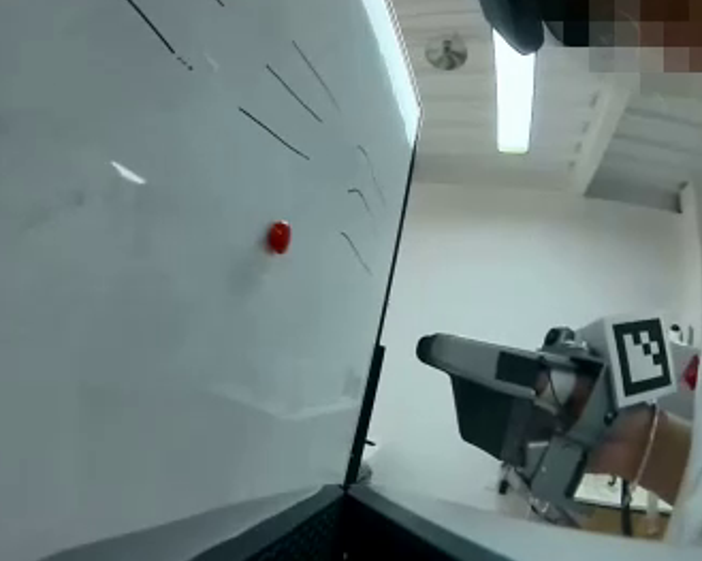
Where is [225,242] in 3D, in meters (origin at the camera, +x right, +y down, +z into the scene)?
(-0.079, -0.025, 0.194)

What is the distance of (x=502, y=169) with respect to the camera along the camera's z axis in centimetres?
255.5

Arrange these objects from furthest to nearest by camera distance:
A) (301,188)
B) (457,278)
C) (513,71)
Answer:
(457,278), (513,71), (301,188)

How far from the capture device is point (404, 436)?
2094mm

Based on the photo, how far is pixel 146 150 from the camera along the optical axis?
0.134 m

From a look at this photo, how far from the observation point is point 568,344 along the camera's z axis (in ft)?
0.724

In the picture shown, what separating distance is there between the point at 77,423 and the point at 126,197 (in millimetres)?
106

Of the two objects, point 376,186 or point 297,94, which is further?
point 376,186

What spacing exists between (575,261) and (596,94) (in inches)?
46.89

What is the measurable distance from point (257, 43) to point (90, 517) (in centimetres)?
30.1

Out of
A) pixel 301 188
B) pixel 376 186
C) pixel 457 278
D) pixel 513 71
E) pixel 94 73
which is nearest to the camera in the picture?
pixel 94 73

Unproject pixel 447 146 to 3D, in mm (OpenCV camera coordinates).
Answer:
(775, -1092, 2499)

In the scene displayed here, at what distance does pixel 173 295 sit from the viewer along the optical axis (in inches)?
6.26

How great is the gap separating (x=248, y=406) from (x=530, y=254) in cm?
259.0

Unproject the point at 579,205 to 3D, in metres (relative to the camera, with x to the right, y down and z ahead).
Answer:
(1.891, -0.652, 2.387)

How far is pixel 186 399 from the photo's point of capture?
0.171 m

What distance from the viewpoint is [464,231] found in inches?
100.18

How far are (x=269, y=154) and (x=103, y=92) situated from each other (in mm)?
126

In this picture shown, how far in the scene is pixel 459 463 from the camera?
6.394 ft

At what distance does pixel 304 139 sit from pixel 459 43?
5.260ft

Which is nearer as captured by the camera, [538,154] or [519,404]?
[519,404]

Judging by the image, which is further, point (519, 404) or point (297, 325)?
point (297, 325)

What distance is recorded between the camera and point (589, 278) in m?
2.167
